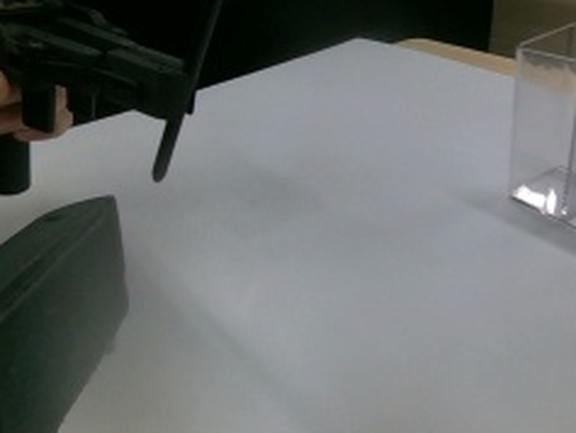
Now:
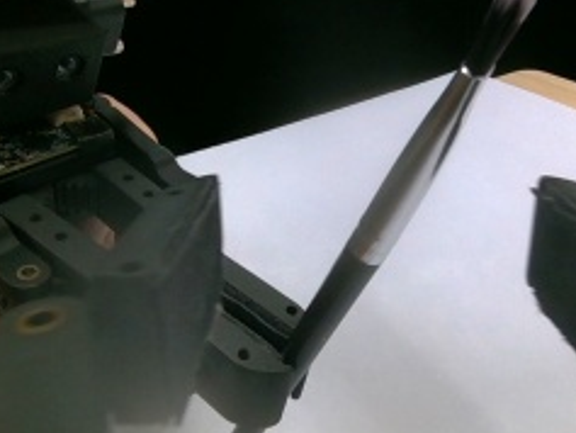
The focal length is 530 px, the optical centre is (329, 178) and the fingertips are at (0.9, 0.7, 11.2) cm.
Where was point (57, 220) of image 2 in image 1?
[42, 32]
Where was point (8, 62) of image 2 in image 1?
out of view
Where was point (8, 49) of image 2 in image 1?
out of view
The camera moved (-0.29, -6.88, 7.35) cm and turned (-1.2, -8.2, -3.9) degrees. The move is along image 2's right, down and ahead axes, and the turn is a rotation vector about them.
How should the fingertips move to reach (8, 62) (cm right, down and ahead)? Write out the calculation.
In image 1: out of view, so can't triangulate
Estimated depth ~ 13.3 cm
Right of the camera = (x - centre x) * depth / focal length = (8 - 329) * 13.3 / 530 = -8.1 cm
Down from the camera = (y - centre y) * depth / focal length = (62 - 178) * 13.3 / 530 = -2.9 cm
From the fingertips = (right, down, depth) - fingertips = (-8.1, -2.9, 13.3) - (0.9, 0.7, 11.2) = (-9.0, -3.6, 2.1) cm
Is that point where the fingertips would close? no
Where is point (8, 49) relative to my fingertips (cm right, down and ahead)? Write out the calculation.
In image 1: out of view, so can't triangulate
Estimated depth ~ 13.1 cm
Right of the camera = (x - centre x) * depth / focal length = (8 - 329) * 13.1 / 530 = -7.9 cm
Down from the camera = (y - centre y) * depth / focal length = (49 - 178) * 13.1 / 530 = -3.2 cm
From the fingertips = (right, down, depth) - fingertips = (-7.9, -3.2, 13.1) - (0.9, 0.7, 11.2) = (-8.8, -3.9, 1.9) cm
Is that point where the fingertips would close? no
